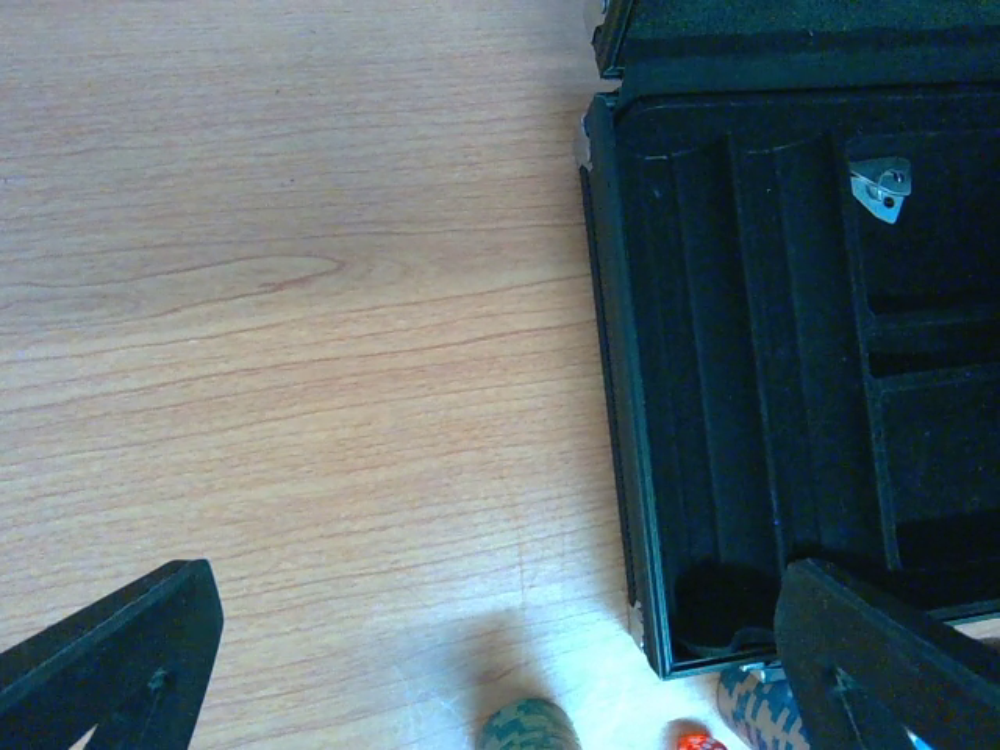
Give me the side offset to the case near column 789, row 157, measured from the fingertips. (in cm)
11.5 centimetres right.
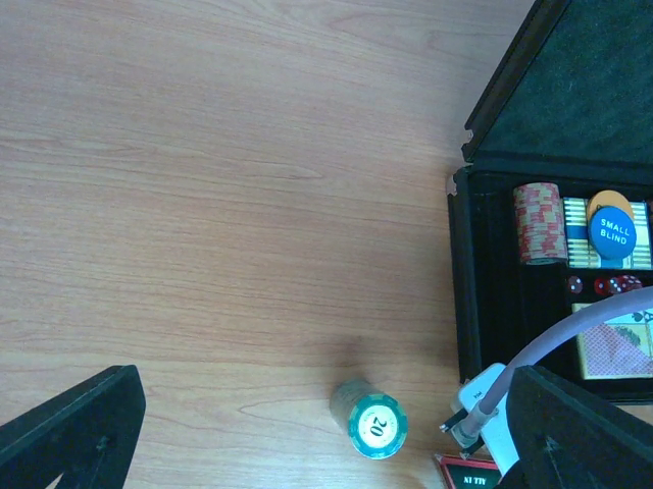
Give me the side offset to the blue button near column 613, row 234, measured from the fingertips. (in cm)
26.1 centimetres right.
